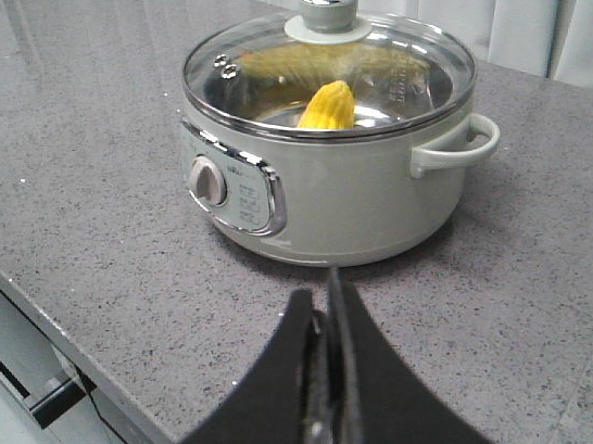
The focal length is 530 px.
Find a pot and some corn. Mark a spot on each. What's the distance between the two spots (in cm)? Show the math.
Pot: pixel (353, 194), depth ~ 37.2 cm
Corn: pixel (331, 106), depth ~ 47.5 cm
Offset across the image ~ 7.7 cm
Depth offset = 47.5 - 37.2 = 10.3 cm
Total distance = sqrt(offset across the image**2 + depth offset**2) = sqrt(7.7**2 + 10.3**2) = 12.9 cm
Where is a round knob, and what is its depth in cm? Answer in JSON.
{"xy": [205, 182], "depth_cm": 40.4}
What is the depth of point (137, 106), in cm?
67.7
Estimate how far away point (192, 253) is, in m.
0.461
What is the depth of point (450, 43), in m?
0.458
